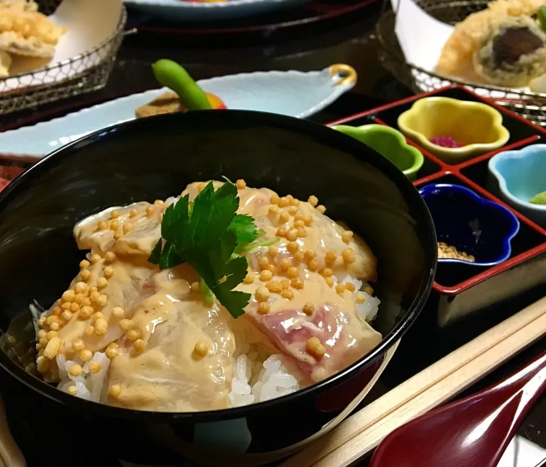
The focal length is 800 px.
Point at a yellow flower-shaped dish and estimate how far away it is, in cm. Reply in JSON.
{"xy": [455, 126], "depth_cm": 40.3}
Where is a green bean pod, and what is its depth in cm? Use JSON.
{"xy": [181, 84], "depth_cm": 40.6}
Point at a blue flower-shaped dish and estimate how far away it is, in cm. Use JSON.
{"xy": [470, 223], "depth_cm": 35.7}
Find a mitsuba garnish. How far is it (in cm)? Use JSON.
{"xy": [210, 243], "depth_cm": 27.7}
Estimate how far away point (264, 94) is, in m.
0.464
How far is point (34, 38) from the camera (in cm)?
47.8
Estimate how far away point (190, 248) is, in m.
0.280
